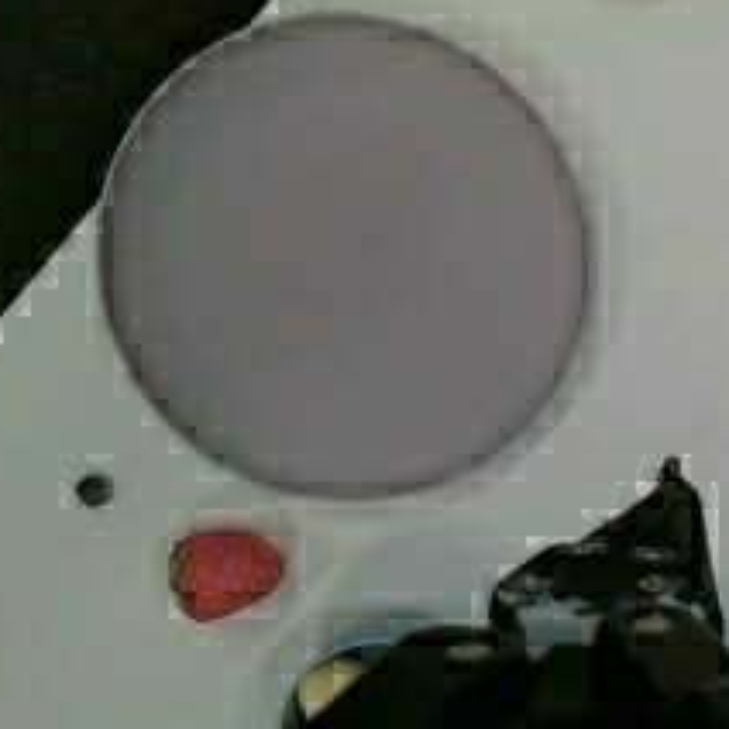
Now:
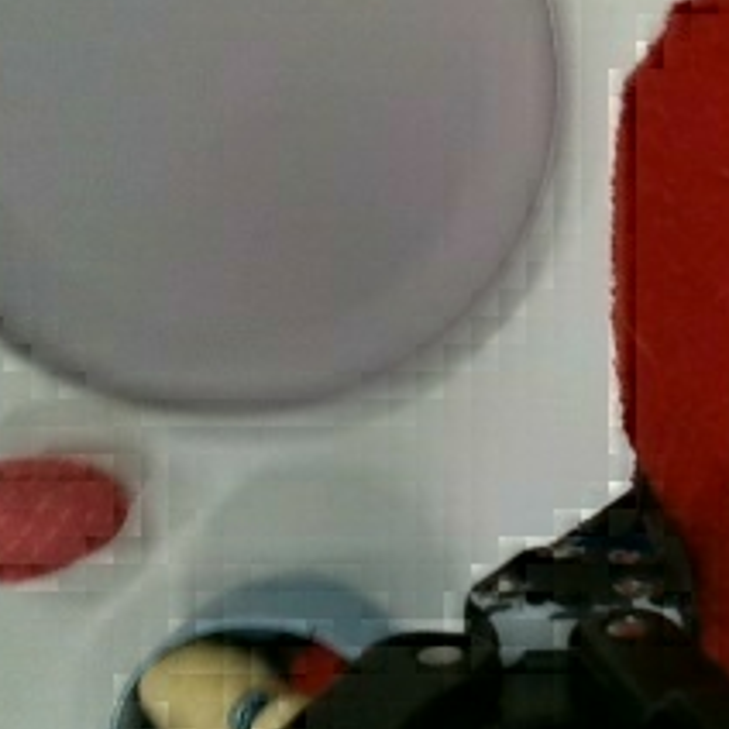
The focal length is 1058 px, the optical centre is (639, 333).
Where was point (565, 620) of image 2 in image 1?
on the gripper
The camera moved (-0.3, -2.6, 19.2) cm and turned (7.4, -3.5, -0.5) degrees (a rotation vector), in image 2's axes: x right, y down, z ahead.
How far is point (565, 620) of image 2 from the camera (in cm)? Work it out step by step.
In image 1: it moves with the camera, so can't triangulate
Depth ≈ 11.2 cm
